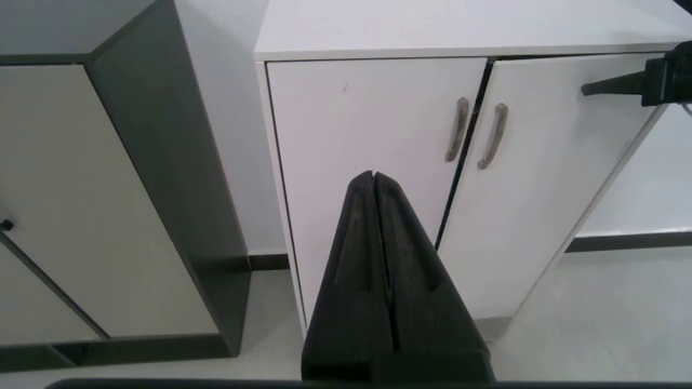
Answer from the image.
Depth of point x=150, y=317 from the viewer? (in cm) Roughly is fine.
68 centimeters

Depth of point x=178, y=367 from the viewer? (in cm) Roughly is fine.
80 centimeters

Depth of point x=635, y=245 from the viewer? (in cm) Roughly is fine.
102 centimeters

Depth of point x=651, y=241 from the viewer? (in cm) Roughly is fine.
102 centimeters

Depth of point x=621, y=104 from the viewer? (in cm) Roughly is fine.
42 centimeters

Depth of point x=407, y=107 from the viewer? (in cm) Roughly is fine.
41 centimeters

